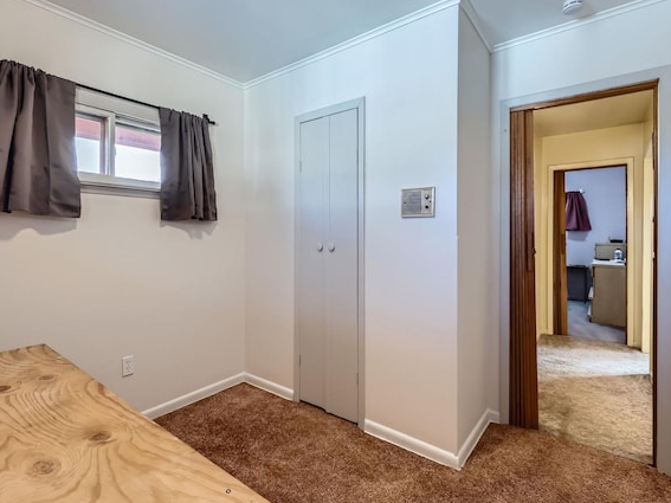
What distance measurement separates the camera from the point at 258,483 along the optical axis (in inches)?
69.4

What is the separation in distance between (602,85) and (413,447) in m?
2.24

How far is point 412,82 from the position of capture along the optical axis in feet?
6.51

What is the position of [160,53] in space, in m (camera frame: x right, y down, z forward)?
(-1.15, -1.30, 2.29)

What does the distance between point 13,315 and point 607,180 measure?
26.7 ft

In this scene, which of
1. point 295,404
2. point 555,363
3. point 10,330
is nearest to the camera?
point 10,330

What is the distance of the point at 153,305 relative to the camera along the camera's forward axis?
2313mm

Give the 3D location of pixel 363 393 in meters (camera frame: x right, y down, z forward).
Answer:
(0.17, 0.86, 2.24)

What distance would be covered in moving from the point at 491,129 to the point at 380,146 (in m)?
0.79

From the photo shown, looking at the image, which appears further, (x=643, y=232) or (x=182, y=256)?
(x=643, y=232)

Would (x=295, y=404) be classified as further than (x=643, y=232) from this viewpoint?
No

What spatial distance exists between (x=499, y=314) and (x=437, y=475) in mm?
1029

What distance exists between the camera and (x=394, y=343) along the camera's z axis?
210cm

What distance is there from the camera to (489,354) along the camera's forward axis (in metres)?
2.37

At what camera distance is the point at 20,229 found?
1767 millimetres

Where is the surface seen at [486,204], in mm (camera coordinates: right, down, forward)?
(963, -305, 2316)

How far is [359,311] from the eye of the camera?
2240 millimetres

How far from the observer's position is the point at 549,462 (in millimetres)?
1970

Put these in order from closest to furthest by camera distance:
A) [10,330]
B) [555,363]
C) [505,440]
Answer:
[10,330] < [505,440] < [555,363]

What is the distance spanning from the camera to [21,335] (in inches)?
70.1

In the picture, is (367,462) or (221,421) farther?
(221,421)

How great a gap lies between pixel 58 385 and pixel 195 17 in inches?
75.5

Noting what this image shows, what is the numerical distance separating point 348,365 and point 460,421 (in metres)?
0.70
